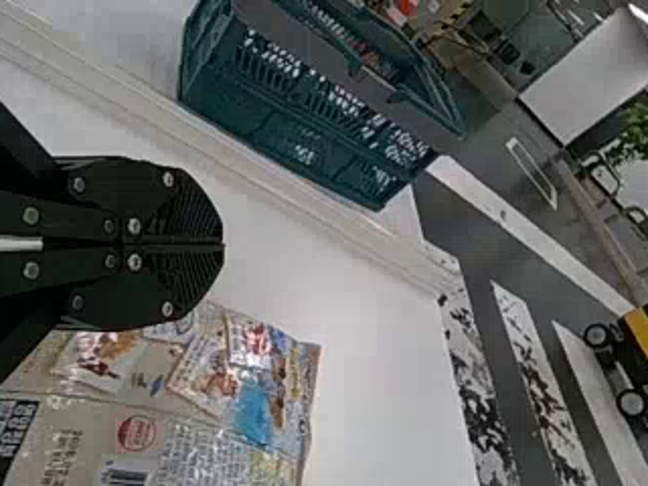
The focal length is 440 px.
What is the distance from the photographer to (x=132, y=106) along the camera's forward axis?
39.8 centimetres

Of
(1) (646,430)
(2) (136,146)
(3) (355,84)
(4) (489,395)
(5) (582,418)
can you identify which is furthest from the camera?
(1) (646,430)

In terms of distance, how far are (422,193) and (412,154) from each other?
2350mm

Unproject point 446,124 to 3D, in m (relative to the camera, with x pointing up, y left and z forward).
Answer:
(0.140, -0.145, 0.508)

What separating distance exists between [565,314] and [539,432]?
1.55m

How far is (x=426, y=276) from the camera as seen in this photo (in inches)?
21.99

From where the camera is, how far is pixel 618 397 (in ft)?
9.47

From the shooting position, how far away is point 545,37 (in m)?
7.93

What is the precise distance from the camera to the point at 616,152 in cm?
753.3

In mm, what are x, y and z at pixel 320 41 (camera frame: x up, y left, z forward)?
(188, 2, 410)

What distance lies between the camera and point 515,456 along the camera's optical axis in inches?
70.96

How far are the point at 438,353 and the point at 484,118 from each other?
5960mm

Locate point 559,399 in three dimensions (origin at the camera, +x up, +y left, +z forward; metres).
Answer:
(-0.891, -1.336, 2.380)

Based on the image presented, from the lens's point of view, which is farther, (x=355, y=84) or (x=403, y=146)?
(x=403, y=146)

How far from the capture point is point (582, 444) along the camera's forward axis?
2.24 m

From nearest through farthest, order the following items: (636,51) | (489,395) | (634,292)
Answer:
(489,395), (634,292), (636,51)

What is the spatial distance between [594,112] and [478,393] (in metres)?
9.05

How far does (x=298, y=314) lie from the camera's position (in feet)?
1.32

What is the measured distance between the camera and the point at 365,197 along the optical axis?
592 mm

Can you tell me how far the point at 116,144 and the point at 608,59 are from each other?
10135 millimetres

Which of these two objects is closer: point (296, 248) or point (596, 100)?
point (296, 248)

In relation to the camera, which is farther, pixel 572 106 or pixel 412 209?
pixel 572 106

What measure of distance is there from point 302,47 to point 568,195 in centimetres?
738.5
